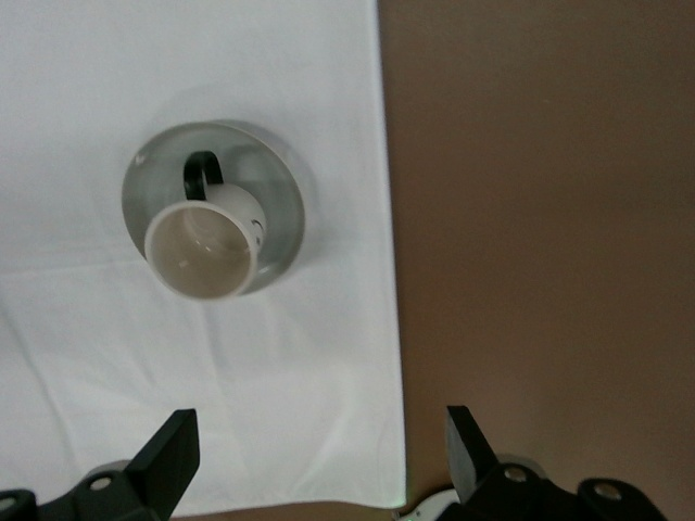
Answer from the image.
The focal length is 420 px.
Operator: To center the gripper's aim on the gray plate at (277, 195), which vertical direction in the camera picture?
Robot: up
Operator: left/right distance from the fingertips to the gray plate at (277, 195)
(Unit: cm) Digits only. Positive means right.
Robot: -6.0
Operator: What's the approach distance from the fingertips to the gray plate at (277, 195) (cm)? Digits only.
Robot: 27.2
